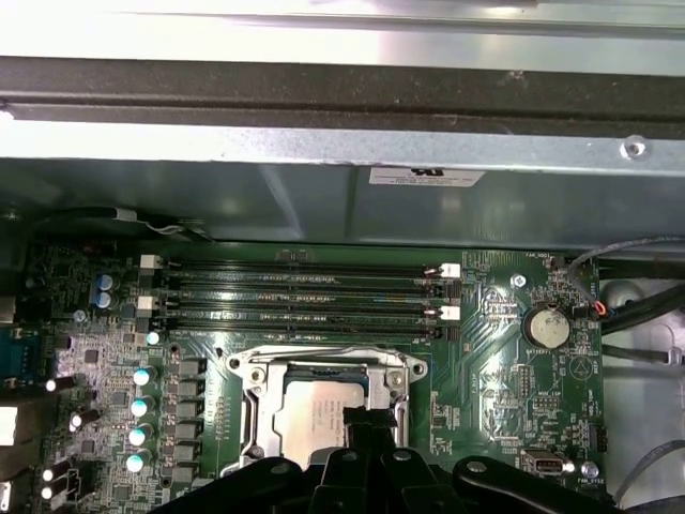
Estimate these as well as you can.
If a cursor moved straight across the picture from left to right, would it pass the round coin battery at pixel (546, 324) before the cpu?
=> No.
Which way should a virtual pan shift the view, left or right, so that the round coin battery at pixel (546, 324) drifts toward the centre?
=> Right.
